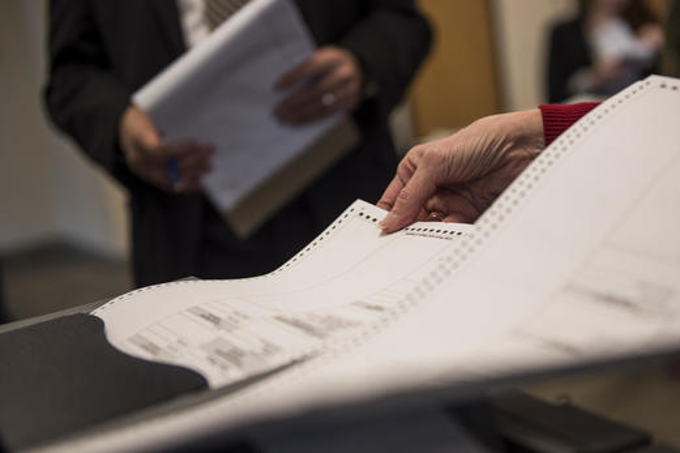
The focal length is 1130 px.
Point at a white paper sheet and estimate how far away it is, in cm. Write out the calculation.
Position in the image: (282, 300)
Edge pixels: (123, 350), (467, 233)
Size in pixels = sqrt((467 - 123)^2 + (350 - 233)^2) = 363 px
Physical size ≈ 32.0 cm
Depth = focal length * physical size / size in pixels = 1130 * 32.0 / 363 = 99.6 cm
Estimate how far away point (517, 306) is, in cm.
83.8
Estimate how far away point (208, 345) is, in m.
0.93
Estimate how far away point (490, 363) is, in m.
0.77
